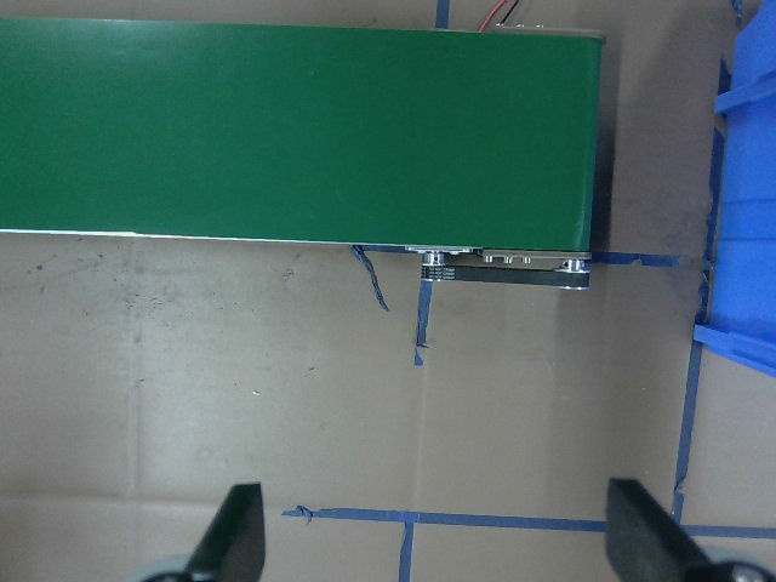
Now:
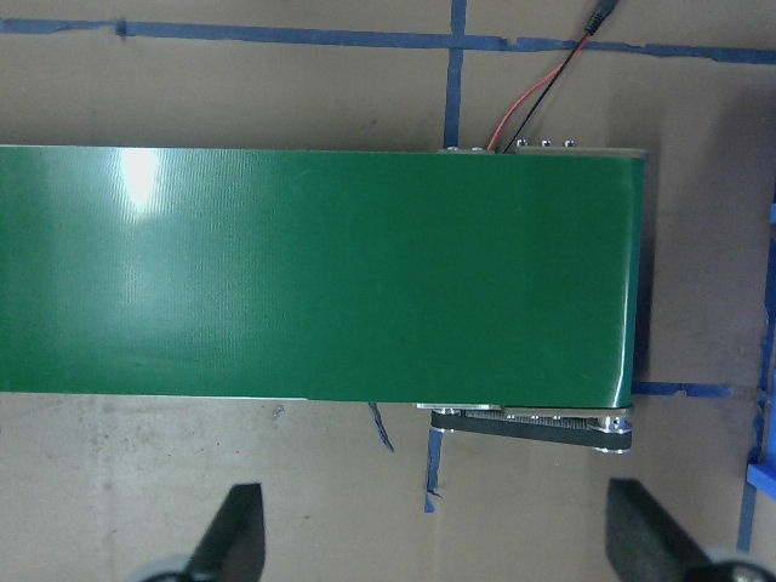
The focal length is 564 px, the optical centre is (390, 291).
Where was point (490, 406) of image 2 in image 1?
[470, 249]
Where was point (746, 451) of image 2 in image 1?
[693, 314]
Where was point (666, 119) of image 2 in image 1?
[625, 22]
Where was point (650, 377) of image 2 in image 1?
[610, 248]
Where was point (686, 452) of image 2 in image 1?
[641, 315]
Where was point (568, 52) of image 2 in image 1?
out of view
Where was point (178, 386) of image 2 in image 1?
[207, 227]
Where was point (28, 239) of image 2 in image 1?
[81, 99]
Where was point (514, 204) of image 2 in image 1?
[493, 74]
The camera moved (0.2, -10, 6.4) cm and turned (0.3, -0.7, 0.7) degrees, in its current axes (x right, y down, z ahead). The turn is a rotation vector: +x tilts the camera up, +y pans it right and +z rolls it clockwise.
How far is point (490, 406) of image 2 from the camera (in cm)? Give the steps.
Same point in image 1: (470, 249)
Lens distortion: small
Corrected for the turn = (470, 249) rotated by (-0.3, 0.7, -0.7) degrees = (477, 251)
Parallax in y = 251 − 406 = -155 px
Pixels from centre = 251 − 291 = -40 px
Depth = (focal length × move down − pixels from centre × move ahead) ÷ parallax = (564 × (-10) − (-40) × 6.4) ÷ (-155) = (-5640 − (-256)) ÷ (-155) = -5384 ÷ (-155) = 34.7 cm
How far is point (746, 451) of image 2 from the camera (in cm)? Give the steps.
Same point in image 1: (693, 314)
Lens distortion: small
Corrected for the turn = (693, 314) rotated by (-0.3, 0.7, -0.7) degrees = (702, 313)
Parallax in y = 313 − 451 = -138 px
Pixels from centre = 313 − 291 = 22 px
Depth = (focal length × move down − pixels from centre × move ahead) ÷ parallax = (564 × (-10) − 22 × 6.4) ÷ (-138) = (-5640 − 140.8) ÷ (-138) = -5780.8 ÷ (-138) = 41.9 cm
